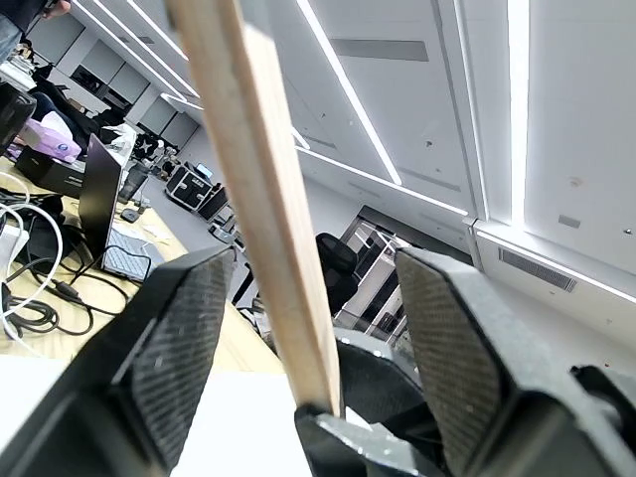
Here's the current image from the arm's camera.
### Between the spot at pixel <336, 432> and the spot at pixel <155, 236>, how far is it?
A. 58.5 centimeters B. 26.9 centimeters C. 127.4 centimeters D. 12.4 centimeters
C

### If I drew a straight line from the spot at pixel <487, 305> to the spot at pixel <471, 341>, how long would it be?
0.9 centimeters

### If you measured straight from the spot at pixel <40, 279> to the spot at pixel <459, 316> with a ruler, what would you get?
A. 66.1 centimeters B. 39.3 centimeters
A

